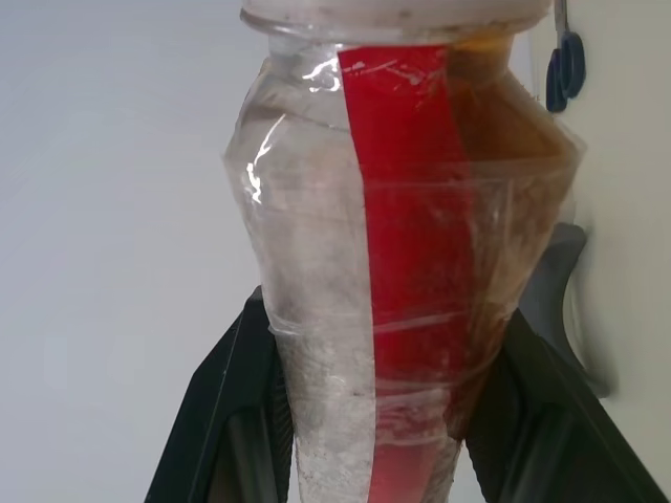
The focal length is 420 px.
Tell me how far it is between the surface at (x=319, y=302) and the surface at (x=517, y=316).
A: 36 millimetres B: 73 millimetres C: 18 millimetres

A

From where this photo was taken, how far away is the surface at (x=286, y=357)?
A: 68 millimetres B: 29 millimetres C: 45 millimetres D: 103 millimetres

A

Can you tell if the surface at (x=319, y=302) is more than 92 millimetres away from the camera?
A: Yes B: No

B

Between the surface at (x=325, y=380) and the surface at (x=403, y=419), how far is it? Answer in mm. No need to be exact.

14 millimetres

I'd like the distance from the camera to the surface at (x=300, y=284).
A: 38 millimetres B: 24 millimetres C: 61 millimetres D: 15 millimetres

C

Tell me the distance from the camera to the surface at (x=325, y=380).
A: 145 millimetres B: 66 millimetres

B

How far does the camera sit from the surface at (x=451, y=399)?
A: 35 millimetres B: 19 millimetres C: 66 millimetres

C

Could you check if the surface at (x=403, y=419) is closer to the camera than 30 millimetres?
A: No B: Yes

A

